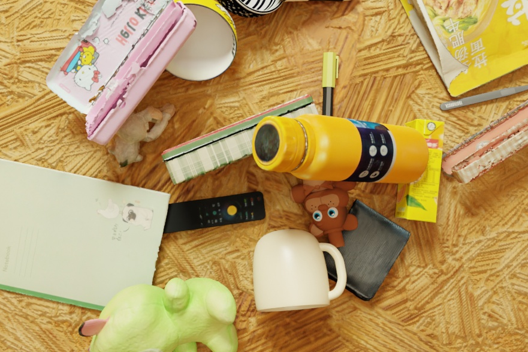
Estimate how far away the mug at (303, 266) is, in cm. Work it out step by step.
Edge pixels: (252, 270), (346, 270)
Physical size: about 12.1 cm
Size in the image = 346 - 252 = 94 px
Focal length: about 550 px
Depth = focal length * physical size / size in the image = 550 * 12.1 / 94 = 70.8 cm
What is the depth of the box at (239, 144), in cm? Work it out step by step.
Edge pixels: (166, 169), (317, 110)
Physical size: about 21.4 cm
Size in the image = sqrt((317 - 166)^2 + (169 - 110)^2) = 162 px
Depth = focal length * physical size / size in the image = 550 * 21.4 / 162 = 72.7 cm
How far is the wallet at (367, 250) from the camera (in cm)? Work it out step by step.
Edge pixels: (389, 219), (346, 288)
Physical size: about 11.1 cm
Size in the image = sqrt((389 - 346)^2 + (288 - 219)^2) = 81 px
Depth = focal length * physical size / size in the image = 550 * 11.1 / 81 = 75.4 cm
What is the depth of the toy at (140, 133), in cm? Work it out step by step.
Edge pixels: (168, 104), (121, 167)
Physical size: about 10.9 cm
Size in the image = sqrt((168 - 121)^2 + (167 - 104)^2) = 79 px
Depth = focal length * physical size / size in the image = 550 * 10.9 / 79 = 75.9 cm
